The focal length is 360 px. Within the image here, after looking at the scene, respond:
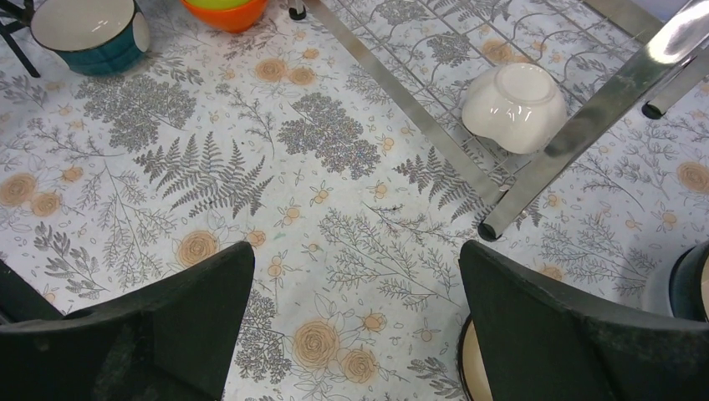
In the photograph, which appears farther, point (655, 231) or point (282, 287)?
point (655, 231)

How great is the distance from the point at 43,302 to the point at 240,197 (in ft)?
0.658

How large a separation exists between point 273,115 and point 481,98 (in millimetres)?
229

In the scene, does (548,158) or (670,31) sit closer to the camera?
(670,31)

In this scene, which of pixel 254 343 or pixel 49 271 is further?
pixel 49 271

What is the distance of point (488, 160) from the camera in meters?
0.394

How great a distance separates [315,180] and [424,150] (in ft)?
0.405

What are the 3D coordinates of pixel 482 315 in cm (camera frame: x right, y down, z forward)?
(4.2, 3.7, 12.2)

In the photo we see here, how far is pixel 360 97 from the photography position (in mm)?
431

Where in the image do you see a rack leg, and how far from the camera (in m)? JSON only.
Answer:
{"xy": [568, 142], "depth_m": 0.229}

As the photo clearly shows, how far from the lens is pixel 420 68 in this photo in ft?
1.479

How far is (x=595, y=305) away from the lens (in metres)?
0.081

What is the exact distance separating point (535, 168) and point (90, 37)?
535 mm

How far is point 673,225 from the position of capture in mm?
362

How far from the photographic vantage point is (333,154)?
1.304ft

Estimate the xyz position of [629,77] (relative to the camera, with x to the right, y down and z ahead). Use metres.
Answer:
(0.148, -0.070, 0.196)

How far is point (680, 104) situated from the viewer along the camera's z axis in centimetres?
42.7

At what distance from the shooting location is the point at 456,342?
0.316 m
